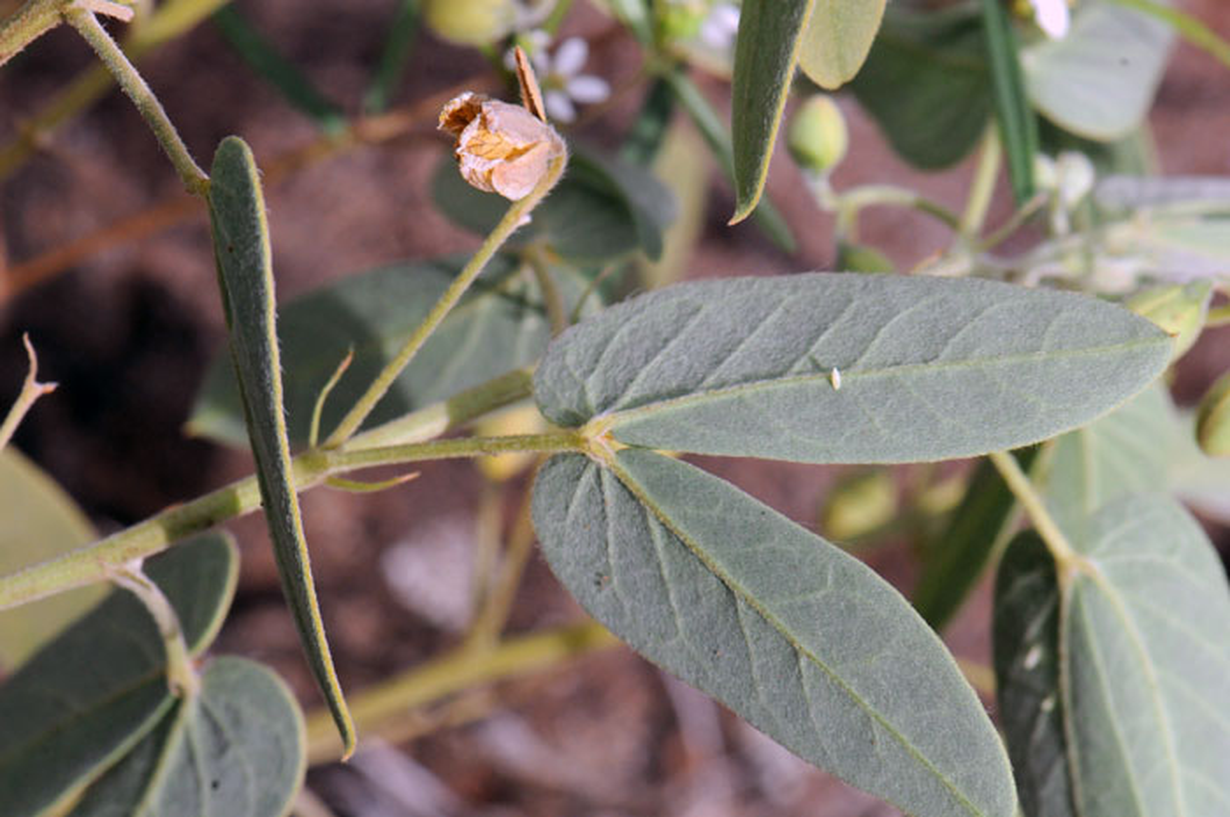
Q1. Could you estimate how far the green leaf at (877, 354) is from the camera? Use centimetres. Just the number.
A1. 10.6

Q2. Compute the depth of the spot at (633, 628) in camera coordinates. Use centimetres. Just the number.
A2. 10.6

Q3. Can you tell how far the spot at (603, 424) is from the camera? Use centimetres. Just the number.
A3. 10.8

